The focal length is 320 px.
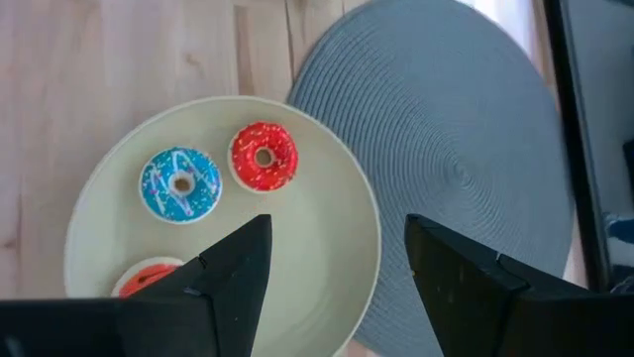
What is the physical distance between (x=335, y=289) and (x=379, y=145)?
5.04 inches

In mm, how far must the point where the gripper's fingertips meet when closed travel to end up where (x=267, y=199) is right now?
141

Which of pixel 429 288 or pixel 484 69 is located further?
pixel 484 69

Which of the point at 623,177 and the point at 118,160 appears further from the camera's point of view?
the point at 623,177

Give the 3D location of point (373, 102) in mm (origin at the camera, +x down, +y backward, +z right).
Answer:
(-67, -290, 53)

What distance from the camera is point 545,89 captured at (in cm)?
39.7

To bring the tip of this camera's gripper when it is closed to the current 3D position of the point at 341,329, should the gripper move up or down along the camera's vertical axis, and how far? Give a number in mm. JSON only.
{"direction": "down", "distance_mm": 93}

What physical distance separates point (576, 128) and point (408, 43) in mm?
261

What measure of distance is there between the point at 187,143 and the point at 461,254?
19.2 cm

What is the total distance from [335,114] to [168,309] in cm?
24.3

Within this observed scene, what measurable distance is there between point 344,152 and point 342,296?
110 mm

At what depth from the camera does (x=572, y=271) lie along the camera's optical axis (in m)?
0.379

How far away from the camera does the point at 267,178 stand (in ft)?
0.740

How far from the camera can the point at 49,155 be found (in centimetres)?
19.2

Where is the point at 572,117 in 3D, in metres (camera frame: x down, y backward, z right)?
(-0.076, -0.407, 0.329)

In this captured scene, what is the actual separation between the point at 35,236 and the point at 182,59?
144 mm

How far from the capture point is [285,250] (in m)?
0.245

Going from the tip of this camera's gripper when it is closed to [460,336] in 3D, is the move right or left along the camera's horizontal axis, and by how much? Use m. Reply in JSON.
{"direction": "right", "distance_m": 0.025}

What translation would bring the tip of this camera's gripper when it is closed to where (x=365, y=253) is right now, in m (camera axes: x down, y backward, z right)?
(0.041, -0.144, 0.029)

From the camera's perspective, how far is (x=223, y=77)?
240 millimetres

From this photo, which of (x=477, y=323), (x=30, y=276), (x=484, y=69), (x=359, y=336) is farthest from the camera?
(x=484, y=69)

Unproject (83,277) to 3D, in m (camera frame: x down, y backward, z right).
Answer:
(0.058, -0.185, -0.134)

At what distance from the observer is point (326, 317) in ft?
0.799

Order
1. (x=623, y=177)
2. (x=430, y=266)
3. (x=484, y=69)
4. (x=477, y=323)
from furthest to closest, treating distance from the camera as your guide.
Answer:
1. (x=623, y=177)
2. (x=484, y=69)
3. (x=430, y=266)
4. (x=477, y=323)

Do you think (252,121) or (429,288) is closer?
(429,288)

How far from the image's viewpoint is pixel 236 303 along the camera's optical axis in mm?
69

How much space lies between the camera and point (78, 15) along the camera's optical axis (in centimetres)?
20.6
